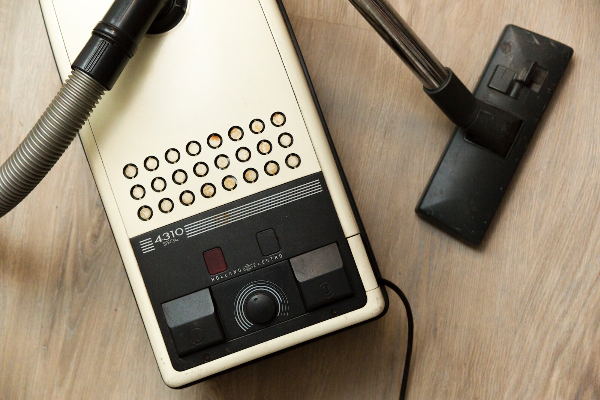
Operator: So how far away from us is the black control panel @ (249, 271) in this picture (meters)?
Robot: ~0.67 m
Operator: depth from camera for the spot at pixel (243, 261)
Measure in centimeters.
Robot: ~67 cm
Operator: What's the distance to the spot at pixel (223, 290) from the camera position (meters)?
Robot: ~0.67 m
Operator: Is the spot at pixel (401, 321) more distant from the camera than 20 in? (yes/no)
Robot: yes
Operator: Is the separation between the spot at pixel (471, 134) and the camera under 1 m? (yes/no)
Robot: yes
